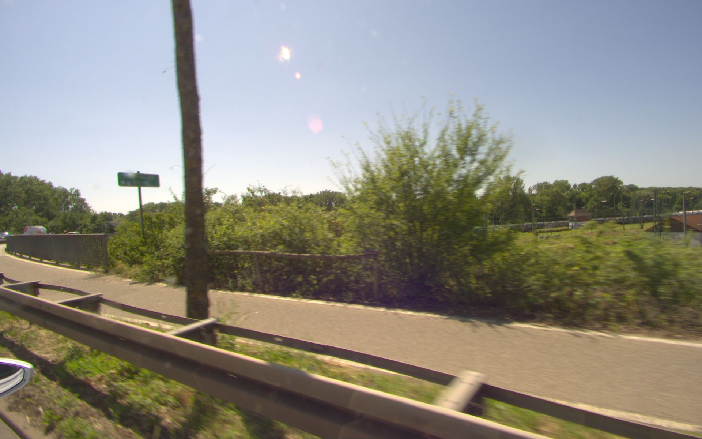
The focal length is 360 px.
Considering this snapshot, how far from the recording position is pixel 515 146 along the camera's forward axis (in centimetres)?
513

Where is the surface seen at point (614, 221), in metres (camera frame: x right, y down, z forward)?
(4.32, -0.07, 5.91)

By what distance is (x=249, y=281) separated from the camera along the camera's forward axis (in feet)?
22.0

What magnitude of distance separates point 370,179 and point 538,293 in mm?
3089

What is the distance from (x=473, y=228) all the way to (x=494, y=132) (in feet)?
4.84

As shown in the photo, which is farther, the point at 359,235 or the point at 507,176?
the point at 359,235

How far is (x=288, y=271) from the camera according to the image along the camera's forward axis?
6.90m

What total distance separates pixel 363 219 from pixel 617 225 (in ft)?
14.4

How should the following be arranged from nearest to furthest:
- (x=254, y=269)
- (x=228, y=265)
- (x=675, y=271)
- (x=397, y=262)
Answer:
(x=675, y=271) < (x=397, y=262) < (x=254, y=269) < (x=228, y=265)

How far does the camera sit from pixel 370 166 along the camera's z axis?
251 inches

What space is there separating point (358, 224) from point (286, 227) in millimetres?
1781

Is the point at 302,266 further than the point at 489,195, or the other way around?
the point at 302,266

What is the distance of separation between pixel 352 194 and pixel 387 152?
3.04 feet

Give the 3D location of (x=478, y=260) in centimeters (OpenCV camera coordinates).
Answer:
(190, 49, 535)

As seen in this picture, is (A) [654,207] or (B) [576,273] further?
(A) [654,207]

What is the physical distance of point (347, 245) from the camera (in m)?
6.12

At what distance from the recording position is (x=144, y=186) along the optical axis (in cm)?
956

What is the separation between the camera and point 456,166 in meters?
5.41

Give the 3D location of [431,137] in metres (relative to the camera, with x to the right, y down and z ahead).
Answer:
(1.32, -1.41, 5.95)

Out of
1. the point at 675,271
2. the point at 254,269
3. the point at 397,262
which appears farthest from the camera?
the point at 254,269

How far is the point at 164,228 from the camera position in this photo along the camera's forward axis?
9.39 meters

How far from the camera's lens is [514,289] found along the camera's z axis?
489cm

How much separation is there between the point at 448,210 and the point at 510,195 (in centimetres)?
124
